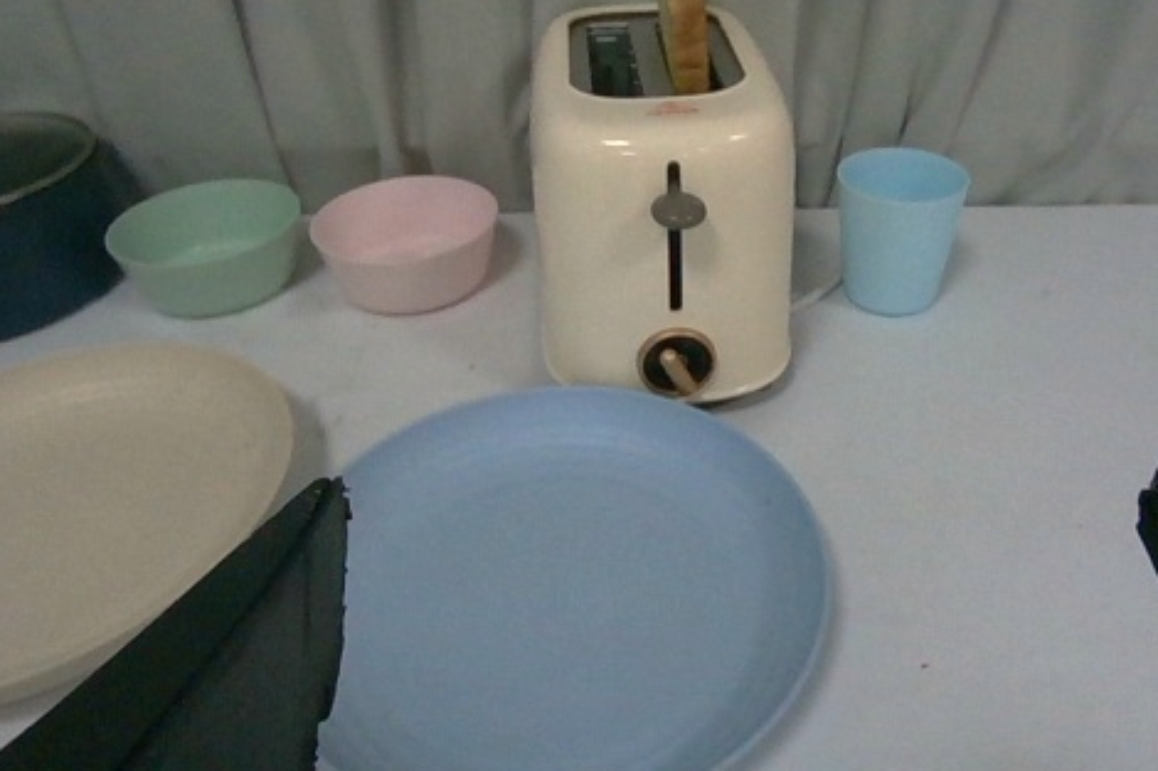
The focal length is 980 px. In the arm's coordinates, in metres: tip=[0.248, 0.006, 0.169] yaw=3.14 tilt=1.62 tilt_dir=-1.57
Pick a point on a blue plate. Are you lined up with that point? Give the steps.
Blue plate: at (562, 597)
Spot straight below the gripper: below the picture
Error right in the picture ≈ -0.042 m
Error up in the picture ≈ 0.224 m
Picture right, in the arm's axes = (cos(yaw), sin(yaw)) = (cos(3.14), sin(3.14)) = (-1.000, 0.002)
Picture up, in the arm's axes = (-sin(yaw), cos(yaw)) = (-0.002, -1.000)
Move = error right × picture right + error up × picture up = -0.042 × (-1.000, 0.002) + 0.224 × (-0.002, -1.000) = (0.042, -0.224) m
Goal = tip + move = (0.248, 0.006) + (0.042, -0.224) = (0.290, -0.218) m
Length of the move = √(0.042² + (-0.224)²) = 0.228 m
Lined up (within 0.02 m)? 0.228 ≥ 0.02, so no
